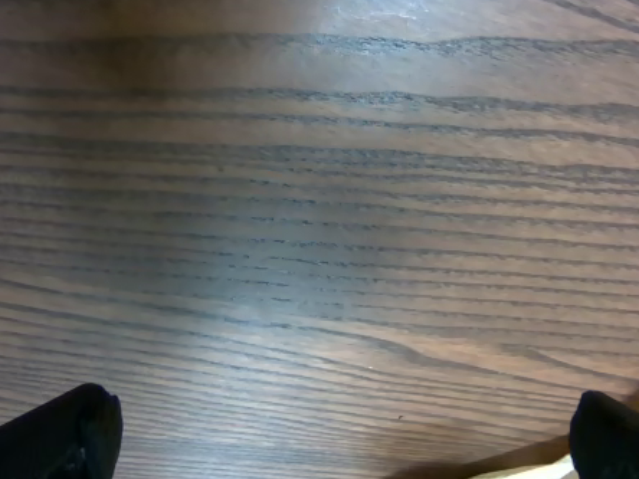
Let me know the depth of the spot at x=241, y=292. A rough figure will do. Depth: 7 in.
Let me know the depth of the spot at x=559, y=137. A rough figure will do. Depth: 6 in.
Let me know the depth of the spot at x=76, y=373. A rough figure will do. Depth: 7 in.
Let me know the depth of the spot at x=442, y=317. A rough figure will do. Depth: 7 in.
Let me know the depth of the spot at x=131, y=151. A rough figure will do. Depth: 6 in.
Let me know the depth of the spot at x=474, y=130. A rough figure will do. Depth: 6 in.
